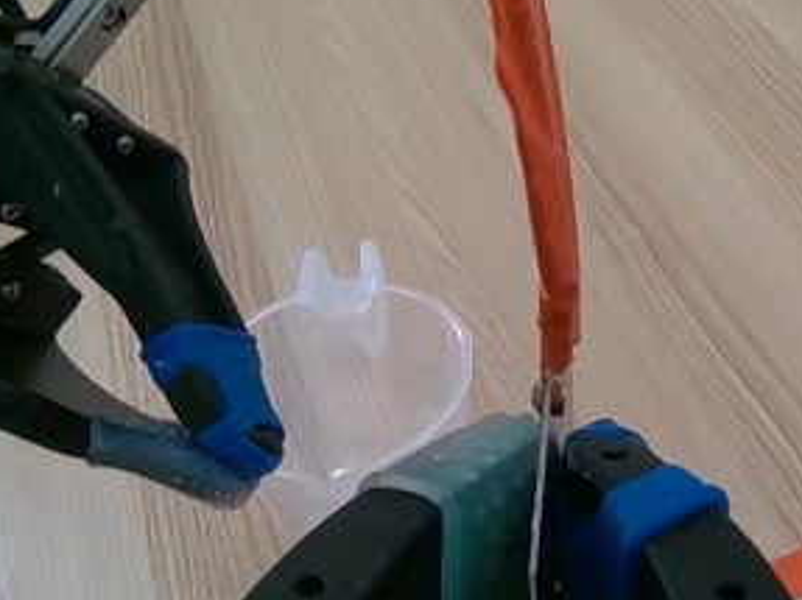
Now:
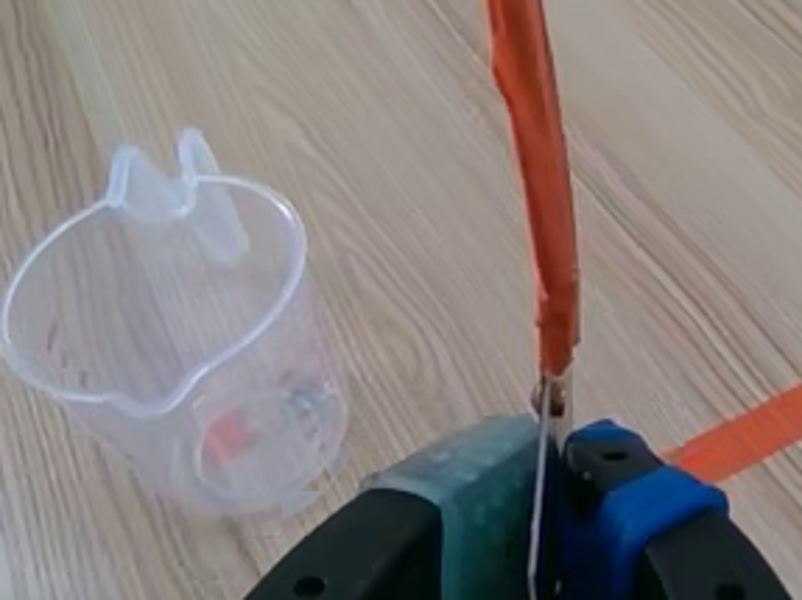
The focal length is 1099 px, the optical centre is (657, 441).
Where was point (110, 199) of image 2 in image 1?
[299, 297]
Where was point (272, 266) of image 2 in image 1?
[428, 370]
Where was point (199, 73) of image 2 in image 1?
[348, 172]
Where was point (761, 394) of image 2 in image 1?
out of view
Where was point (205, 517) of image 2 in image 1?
hidden
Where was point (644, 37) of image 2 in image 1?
[751, 184]
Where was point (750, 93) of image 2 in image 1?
out of view
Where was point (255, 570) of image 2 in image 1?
out of view
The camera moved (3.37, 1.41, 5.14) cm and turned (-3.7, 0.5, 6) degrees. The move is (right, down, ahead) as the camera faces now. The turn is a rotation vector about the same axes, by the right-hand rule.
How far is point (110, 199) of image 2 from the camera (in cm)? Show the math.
In image 1: (299, 297)
Lens distortion: small
Without the rotation = (299, 297) rotated by (3.7, -0.5, -6) degrees = (268, 263)
Parallax in x = 268 − 110 = 158 px
Pixels from centre = 268 − 657 = -389 px
Depth = (focal length × move right − pixels from centre × move ahead) ÷ parallax = (1099 × 3.37 − (-389) × 5.14) ÷ 158 = (3703.63 − (-1999.46)) ÷ 158 = 5703.09 ÷ 158 = 36.1 cm
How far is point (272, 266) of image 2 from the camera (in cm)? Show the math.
In image 1: (428, 370)
Lens distortion: small
Without the rotation = (428, 370) rotated by (3.7, -0.5, -6) degrees = (407, 323)
Parallax in x = 407 − 272 = 135 px
Pixels from centre = 407 − 657 = -250 px
Depth = (focal length × move right − pixels from centre × move ahead) ÷ parallax = (1099 × 3.37 − (-250) × 5.14) ÷ 135 = (3703.63 − (-1285)) ÷ 135 = 4988.63 ÷ 135 = 37.0 cm
